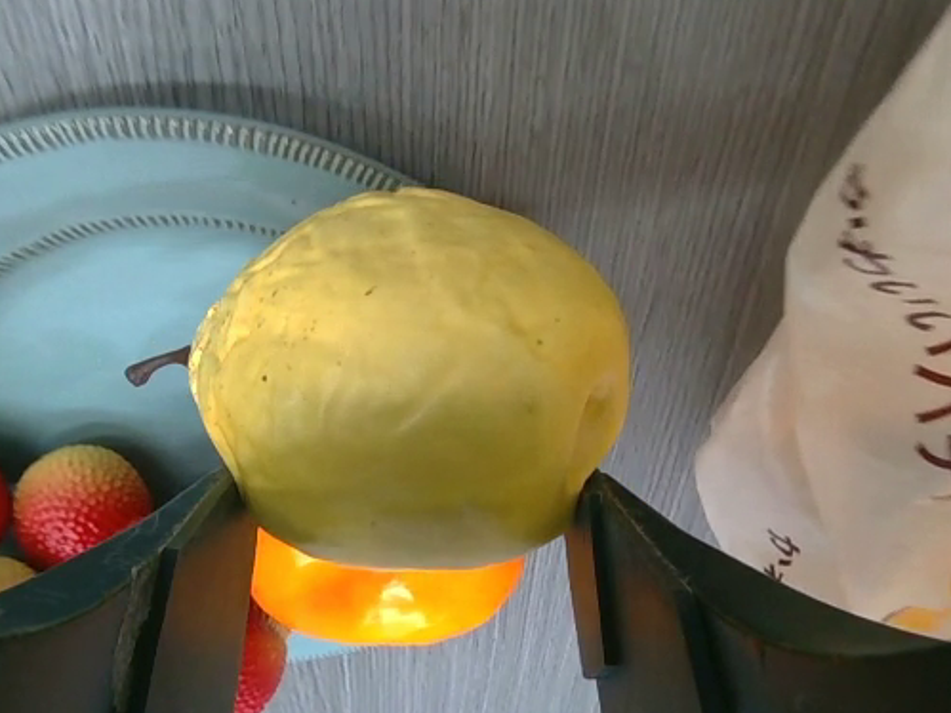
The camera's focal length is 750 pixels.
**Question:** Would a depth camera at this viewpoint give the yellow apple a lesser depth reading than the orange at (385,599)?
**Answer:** yes

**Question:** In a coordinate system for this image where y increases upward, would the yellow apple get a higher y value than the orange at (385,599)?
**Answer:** yes

